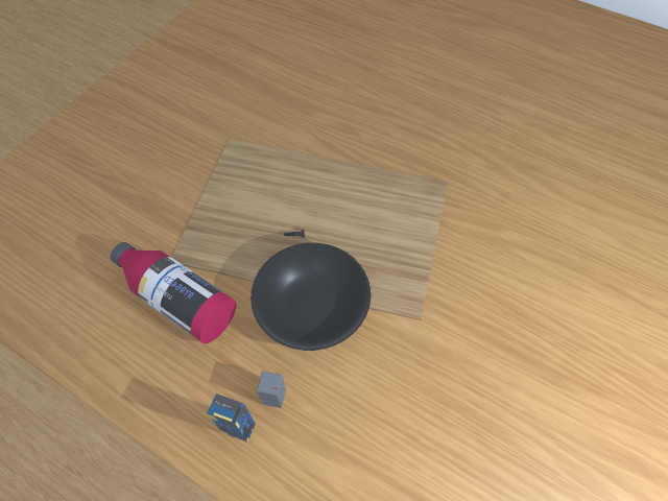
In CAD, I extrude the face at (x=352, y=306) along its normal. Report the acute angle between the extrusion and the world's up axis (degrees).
44°
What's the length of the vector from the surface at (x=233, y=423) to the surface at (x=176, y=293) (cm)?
18 centimeters
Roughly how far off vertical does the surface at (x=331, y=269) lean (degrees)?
43°
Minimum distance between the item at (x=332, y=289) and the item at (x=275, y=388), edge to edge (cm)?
3 centimeters
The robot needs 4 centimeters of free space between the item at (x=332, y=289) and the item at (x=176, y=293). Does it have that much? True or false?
false
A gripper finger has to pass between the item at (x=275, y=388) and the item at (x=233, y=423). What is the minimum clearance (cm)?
2 centimeters
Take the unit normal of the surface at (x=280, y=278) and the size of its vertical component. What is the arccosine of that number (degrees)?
48°
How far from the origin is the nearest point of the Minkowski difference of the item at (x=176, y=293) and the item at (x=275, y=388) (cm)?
9 centimeters
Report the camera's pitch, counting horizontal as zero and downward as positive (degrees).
59°
